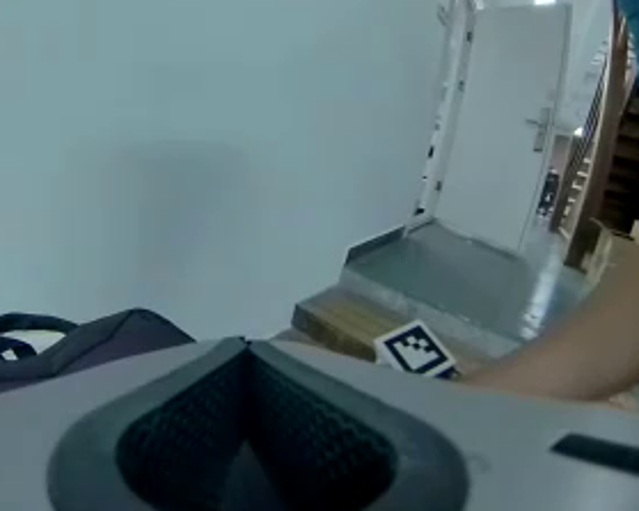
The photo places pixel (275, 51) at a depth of 84cm.
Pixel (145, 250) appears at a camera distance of 75cm.
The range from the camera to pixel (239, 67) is 76cm.
